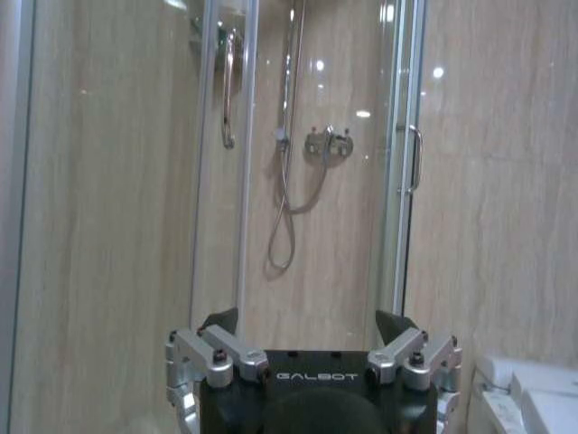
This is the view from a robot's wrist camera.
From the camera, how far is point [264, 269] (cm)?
133.7 cm

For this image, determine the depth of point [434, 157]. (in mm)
1281 mm

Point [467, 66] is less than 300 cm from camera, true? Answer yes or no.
yes

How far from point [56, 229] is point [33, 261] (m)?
0.061 m

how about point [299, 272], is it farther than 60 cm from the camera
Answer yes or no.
yes

